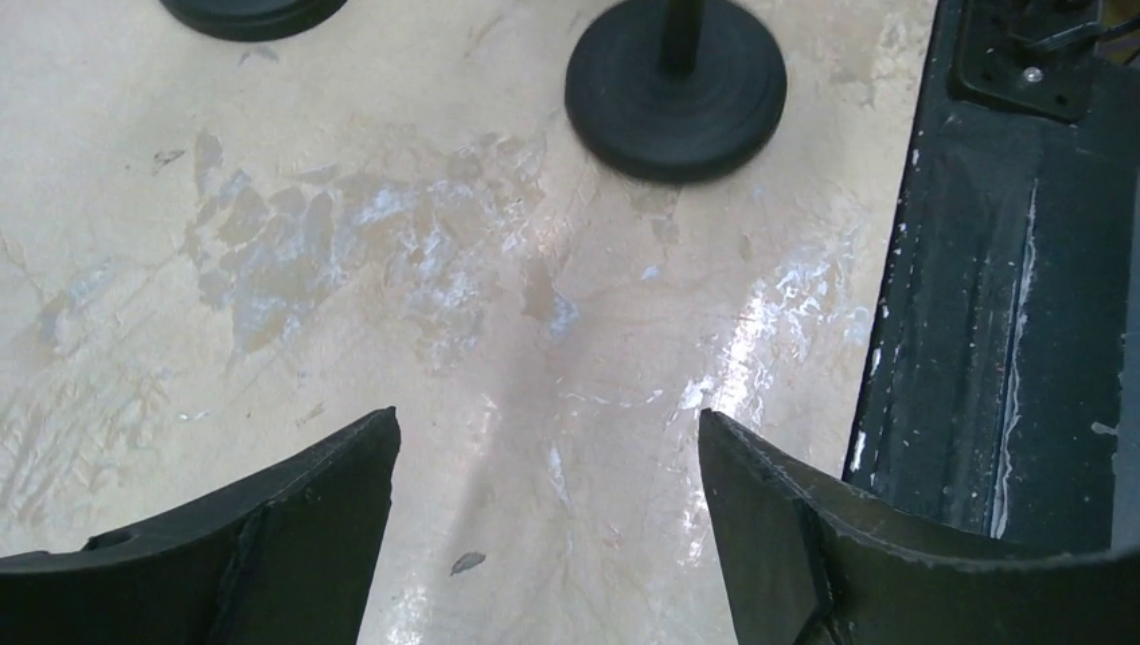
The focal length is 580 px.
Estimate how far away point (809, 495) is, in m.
0.09
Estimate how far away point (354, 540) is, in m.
0.12
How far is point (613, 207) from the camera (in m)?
0.28
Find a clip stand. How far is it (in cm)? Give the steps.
Pixel: (675, 73)
Edge pixels: (565, 91), (785, 91)
Span in pixels = 785 - 565 = 220 px
Real span: about 11.3 cm
Depth = focal length * real span / span in pixels = 580 * 11.3 / 220 = 29.8 cm
